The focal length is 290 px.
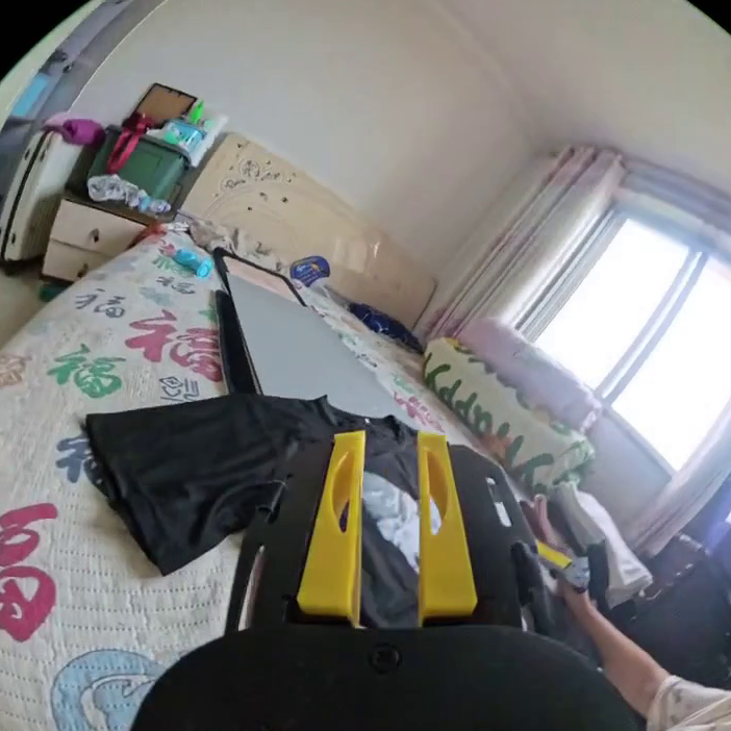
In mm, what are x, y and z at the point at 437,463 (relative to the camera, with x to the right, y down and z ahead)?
(25, 34, 95)

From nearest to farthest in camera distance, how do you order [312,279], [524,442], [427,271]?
[524,442], [312,279], [427,271]

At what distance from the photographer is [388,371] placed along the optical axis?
3.696 feet

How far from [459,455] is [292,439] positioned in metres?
0.296

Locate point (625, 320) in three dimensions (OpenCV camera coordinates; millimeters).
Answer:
(1639, -388, 1421)

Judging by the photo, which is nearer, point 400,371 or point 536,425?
point 536,425

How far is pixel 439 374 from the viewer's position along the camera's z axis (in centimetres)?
134.8

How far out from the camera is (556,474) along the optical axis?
820 millimetres

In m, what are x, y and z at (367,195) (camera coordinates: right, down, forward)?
(-0.009, -1.141, 1.813)

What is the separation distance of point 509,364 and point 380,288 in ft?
3.963

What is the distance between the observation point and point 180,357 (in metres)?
0.401

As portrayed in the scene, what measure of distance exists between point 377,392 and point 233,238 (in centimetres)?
108.3

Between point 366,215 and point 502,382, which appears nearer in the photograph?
point 502,382

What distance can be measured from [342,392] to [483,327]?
3.712ft

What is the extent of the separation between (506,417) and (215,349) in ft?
3.310

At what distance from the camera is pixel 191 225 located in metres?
1.170

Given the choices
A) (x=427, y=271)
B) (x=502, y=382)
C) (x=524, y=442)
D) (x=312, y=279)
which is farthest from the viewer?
(x=427, y=271)

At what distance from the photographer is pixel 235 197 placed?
1.424 meters

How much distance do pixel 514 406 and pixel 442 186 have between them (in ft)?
5.815

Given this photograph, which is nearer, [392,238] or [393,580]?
[393,580]

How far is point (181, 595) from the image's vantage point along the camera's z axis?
0.447ft

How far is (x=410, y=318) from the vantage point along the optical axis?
2.377 meters

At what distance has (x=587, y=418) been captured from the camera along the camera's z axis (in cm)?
94.9
